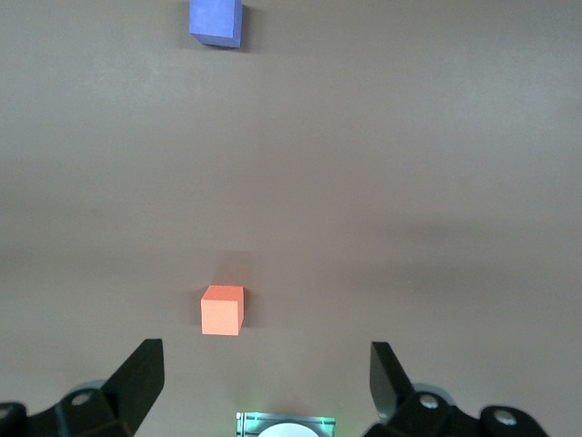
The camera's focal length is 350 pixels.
- Need depth of pixel (181, 38) from the camera. Answer in a sentence.
- It's roughly 529 mm from the lens.
- Depth check: which is nearer the camera, pixel (506, 125) or pixel (157, 406)? Tell me briefly.
- Pixel (506, 125), it seems.
- How far does the camera sit from pixel (24, 34)? Tell me briefly.
- Approximately 528 mm.
- What is the distance between the camera and pixel (466, 319)? Tell me briefly.
- About 638 mm from the camera.
- What is the true 3D distance from pixel (181, 38) to pixel (230, 72)? Tell me briefly.
- ~87 mm
